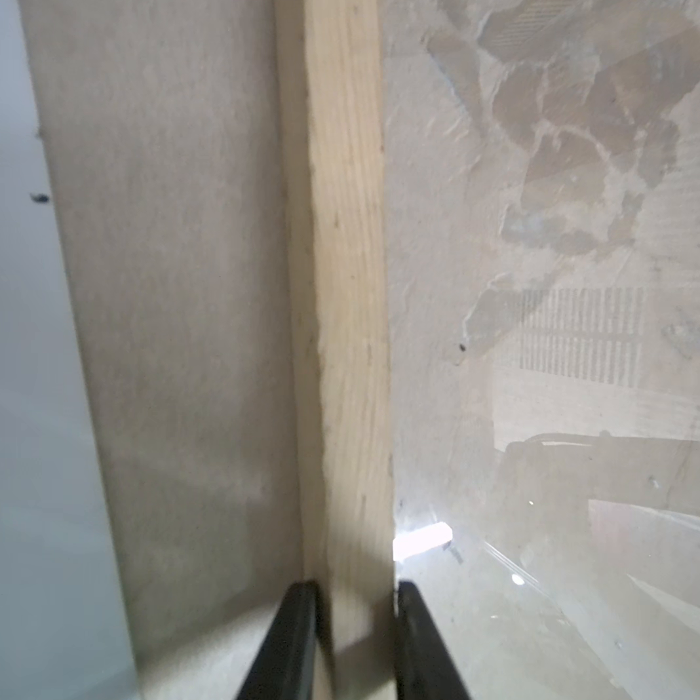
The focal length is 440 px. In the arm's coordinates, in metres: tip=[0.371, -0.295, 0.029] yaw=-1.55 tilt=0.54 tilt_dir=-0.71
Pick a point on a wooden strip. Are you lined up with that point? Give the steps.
Wooden strip: at (327, 6)
Spot straight below the gripper: (354, 610)
Gap right in the image ≈ -0.007 m
Gap up in the image ≈ 0.110 m
Image right, in the arm's axes = (cos(yaw), sin(yaw)) = (cos(-1.55), sin(-1.55)) = (0.021, -1.000)
Image up, in the arm's axes = (-sin(yaw), cos(yaw)) = (1.000, 0.021)
Move = gap right × image right + gap up × image up = -0.007 × (0.021, -1.000) + 0.110 × (1.000, 0.021) = (0.110, 0.009) m
New position = tip + move = (0.371, -0.295) + (0.110, 0.009) = (0.481, -0.286) m
Distance to move = √(0.110² + 0.009²) = 0.110 m
Lined up (within 0.02 m)? 0.110 ≥ 0.02, so no
